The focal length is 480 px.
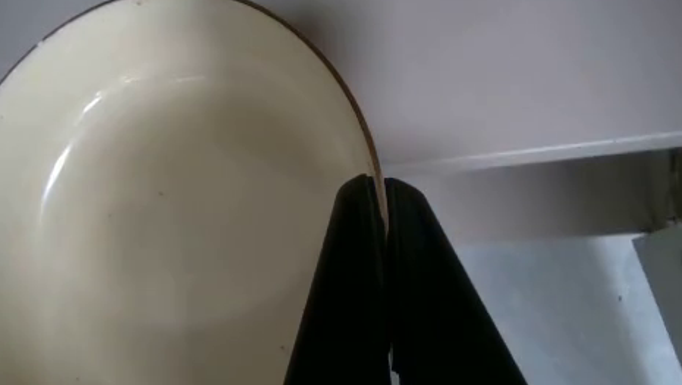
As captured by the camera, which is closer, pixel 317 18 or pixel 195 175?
pixel 195 175

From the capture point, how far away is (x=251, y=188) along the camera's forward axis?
15.4cm

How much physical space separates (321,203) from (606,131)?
12.7 centimetres

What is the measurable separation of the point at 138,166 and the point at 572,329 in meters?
0.538

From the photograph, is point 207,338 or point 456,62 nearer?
point 207,338

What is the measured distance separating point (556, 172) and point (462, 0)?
299 mm

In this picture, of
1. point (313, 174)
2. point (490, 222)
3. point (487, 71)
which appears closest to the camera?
point (313, 174)

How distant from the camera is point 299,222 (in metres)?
0.149

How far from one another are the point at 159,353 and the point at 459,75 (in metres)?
0.165

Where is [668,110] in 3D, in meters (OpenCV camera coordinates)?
(0.130, -0.032, 0.191)

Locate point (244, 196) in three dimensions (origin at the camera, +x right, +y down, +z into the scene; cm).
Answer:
(-3.1, 0.1, 15.5)

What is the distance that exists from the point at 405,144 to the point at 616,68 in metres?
0.092

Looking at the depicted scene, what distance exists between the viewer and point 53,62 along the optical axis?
149mm

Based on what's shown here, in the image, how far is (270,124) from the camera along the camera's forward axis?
152mm

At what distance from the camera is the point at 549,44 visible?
0.685ft

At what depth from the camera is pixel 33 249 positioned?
159 mm

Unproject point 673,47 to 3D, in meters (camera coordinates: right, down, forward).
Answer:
(0.136, -0.059, 0.195)

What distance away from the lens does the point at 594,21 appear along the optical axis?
0.676ft

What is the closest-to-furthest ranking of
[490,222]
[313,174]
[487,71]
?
[313,174]
[487,71]
[490,222]

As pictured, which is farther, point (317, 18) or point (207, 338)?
point (317, 18)

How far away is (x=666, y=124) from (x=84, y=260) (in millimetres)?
224

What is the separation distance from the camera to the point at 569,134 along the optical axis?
19.9 centimetres

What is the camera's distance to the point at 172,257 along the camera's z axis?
15.9 cm
